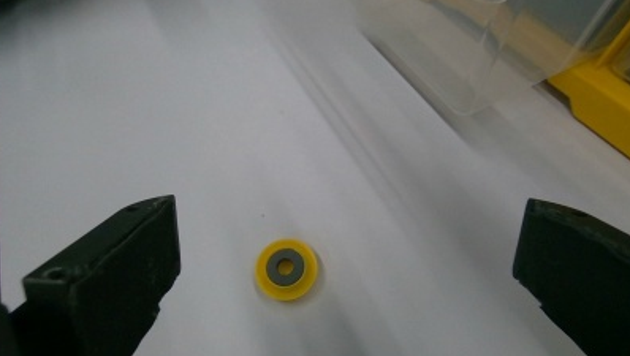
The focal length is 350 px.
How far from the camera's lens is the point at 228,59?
0.252 metres

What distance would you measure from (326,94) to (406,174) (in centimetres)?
7.8

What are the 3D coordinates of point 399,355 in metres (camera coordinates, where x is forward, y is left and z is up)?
(0.146, -0.036, -0.075)

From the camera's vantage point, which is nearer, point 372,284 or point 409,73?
point 372,284

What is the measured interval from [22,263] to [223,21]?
0.214m

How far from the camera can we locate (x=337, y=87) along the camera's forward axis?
9.07 inches

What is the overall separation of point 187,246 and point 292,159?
0.075 m

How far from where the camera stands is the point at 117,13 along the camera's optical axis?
0.291 meters

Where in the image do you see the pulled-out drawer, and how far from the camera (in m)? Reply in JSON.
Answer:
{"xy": [485, 56], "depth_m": 0.149}

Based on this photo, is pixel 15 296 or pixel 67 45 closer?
pixel 15 296

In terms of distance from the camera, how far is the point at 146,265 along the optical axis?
7.5 cm

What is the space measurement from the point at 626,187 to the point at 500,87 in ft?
0.279

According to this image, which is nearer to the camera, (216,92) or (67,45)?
(216,92)

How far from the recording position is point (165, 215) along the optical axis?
83mm

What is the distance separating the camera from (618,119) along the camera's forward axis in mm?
186

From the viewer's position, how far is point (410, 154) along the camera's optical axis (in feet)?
0.653

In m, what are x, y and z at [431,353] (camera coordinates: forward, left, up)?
(0.145, -0.049, -0.074)

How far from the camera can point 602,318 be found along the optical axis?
0.060m
